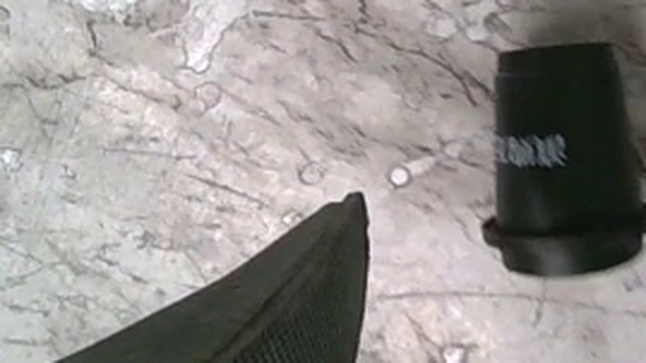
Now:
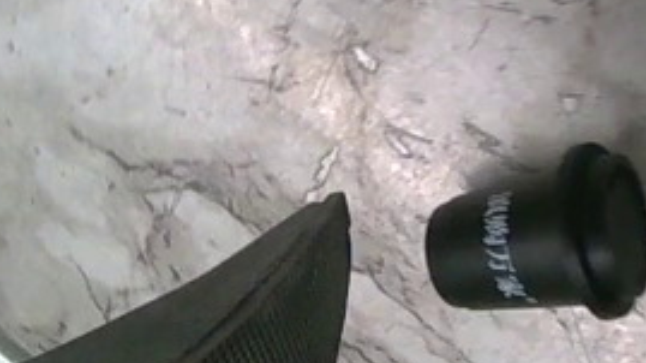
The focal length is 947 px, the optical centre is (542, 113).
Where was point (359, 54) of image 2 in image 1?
out of view
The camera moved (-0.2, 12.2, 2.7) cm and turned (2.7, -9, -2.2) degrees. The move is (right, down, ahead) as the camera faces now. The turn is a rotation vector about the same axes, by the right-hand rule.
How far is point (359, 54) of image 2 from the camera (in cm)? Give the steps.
In image 1: out of view, so can't triangulate
Estimated depth ≈ 21.8 cm
